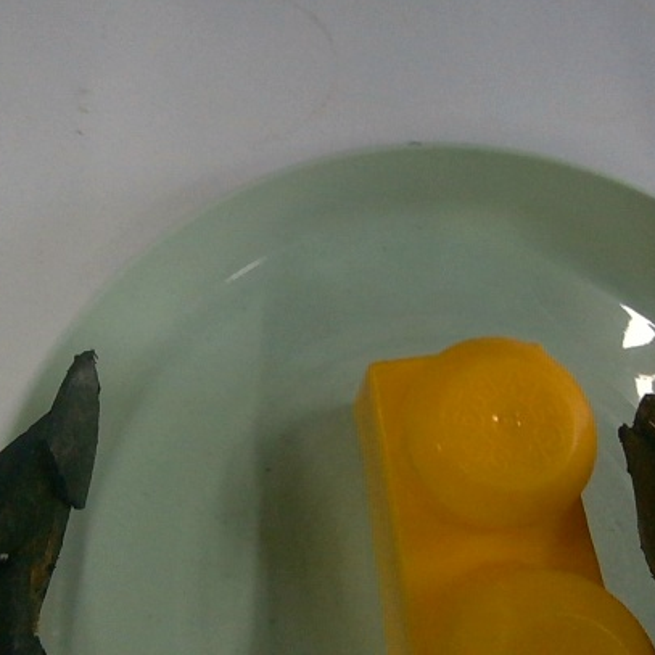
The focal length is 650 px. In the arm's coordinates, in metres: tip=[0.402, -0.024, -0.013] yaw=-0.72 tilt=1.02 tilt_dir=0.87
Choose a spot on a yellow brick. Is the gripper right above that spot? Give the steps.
Yellow brick: at (494, 494)
Going straight down, the gripper lands at: (354, 428)
Gap right in the picture ≈ 0.018 m
Gap up in the picture ≈ -0.012 m
Picture right, in the arm's axes = (cos(yaw), sin(yaw)) = (cos(-0.72), sin(-0.72)) = (0.752, -0.659)
Picture up, in the arm's axes = (-sin(yaw), cos(yaw)) = (0.659, 0.752)
Move = gap right × picture right + gap up × picture up = 0.018 × (0.752, -0.659) + (-0.012) × (0.659, 0.752) = (0.006, -0.021) m
New position = tip + move = (0.402, -0.024) + (0.006, -0.021) = (0.408, -0.045) m
Distance to move = √(0.006² + (-0.021)²) = 0.022 m
Lined up (within 0.02 m)? 0.022 ≥ 0.02, so no
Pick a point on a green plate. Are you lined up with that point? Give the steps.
Green plate: at (255, 319)
Going straight down, the gripper lands at: (354, 428)
Gap right in the picture ≈ -0.020 m
Gap up in the picture ≈ 0.036 m
Picture right, in the arm's axes = (cos(yaw), sin(yaw)) = (cos(-0.72), sin(-0.72)) = (0.752, -0.659)
Picture up, in the arm's axes = (-sin(yaw), cos(yaw)) = (0.659, 0.752)
Move = gap right × picture right + gap up × picture up = -0.020 × (0.752, -0.659) + 0.036 × (0.659, 0.752) = (0.009, 0.040) m
New position = tip + move = (0.402, -0.024) + (0.009, 0.040) = (0.411, 0.016) m
Distance to move = √(0.009² + 0.040²) = 0.041 m
Lined up (within 0.02 m)? 0.041 ≥ 0.02, so no
